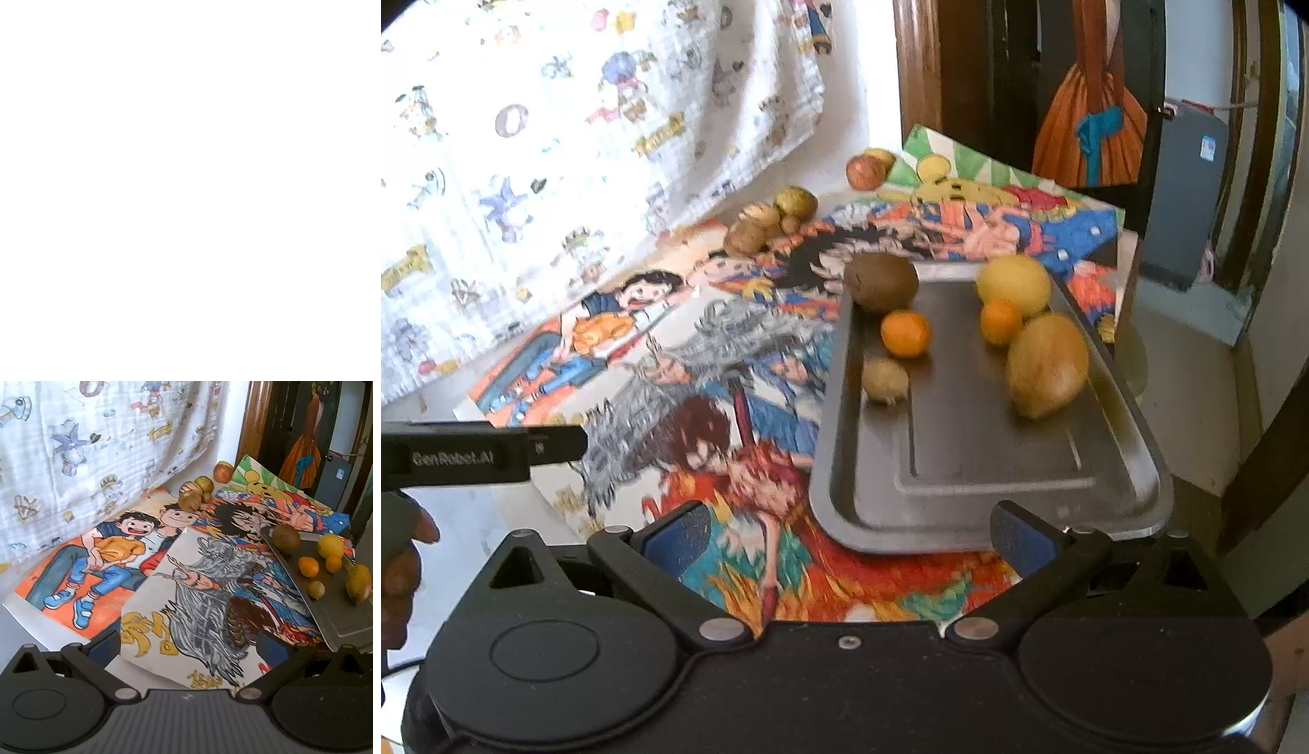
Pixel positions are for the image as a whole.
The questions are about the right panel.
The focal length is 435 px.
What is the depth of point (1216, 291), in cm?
153.8
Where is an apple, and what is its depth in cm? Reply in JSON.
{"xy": [865, 171], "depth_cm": 60.6}
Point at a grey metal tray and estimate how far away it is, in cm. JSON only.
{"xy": [990, 476], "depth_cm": 23.1}
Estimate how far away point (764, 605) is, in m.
0.187
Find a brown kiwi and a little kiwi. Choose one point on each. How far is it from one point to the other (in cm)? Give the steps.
Brown kiwi: pixel (880, 282), depth ≈ 33.3 cm
Little kiwi: pixel (885, 380), depth ≈ 27.1 cm
Difference across the image ≈ 8.1 cm
Depth difference = 33.3 − 27.1 = 6.2 cm
Distance = √(difference across the image² + depth difference²) = √(8.1² + 6.2²) = 10.2 cm
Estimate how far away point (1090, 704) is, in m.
0.036
